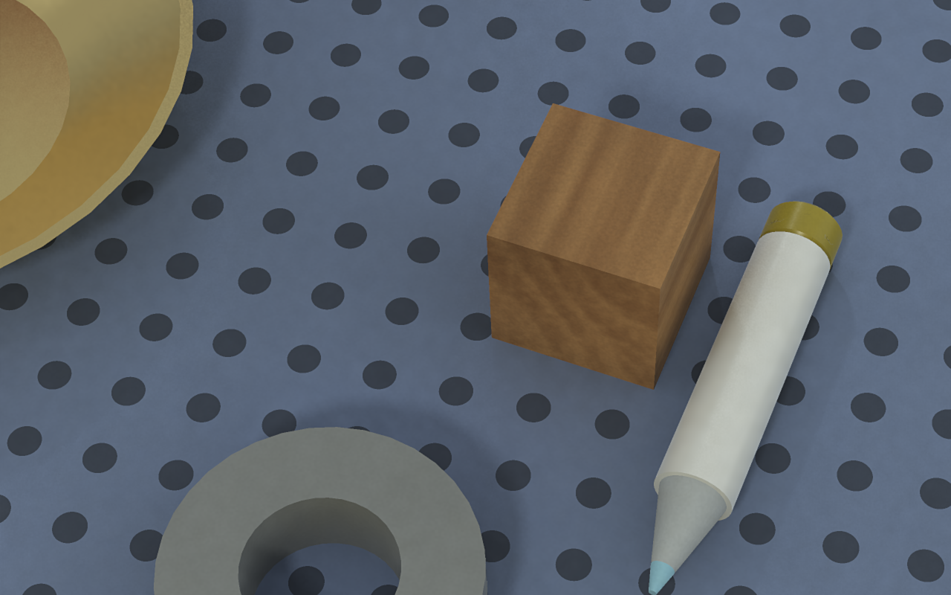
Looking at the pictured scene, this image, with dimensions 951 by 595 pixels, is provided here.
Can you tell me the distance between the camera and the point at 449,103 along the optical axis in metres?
0.51

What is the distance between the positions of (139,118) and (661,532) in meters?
0.15

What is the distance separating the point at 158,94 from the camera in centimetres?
48.1

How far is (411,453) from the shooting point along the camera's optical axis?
42.7 centimetres

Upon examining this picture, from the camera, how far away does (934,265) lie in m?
0.47

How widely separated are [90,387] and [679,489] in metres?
0.13

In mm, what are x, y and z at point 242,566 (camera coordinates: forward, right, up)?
(418, -46, -53)

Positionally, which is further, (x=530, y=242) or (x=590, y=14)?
(x=590, y=14)

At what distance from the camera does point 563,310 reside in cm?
44.6

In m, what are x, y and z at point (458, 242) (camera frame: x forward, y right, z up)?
(0.481, -0.004, 0.013)

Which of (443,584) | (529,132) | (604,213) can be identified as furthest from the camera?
(529,132)

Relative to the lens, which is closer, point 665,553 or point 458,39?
point 665,553

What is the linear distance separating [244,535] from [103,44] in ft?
0.48

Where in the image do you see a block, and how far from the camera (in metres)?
[602, 245], 0.432 metres

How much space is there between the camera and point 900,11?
0.52 meters

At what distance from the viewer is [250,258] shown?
481 mm

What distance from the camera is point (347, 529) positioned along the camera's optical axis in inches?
17.02
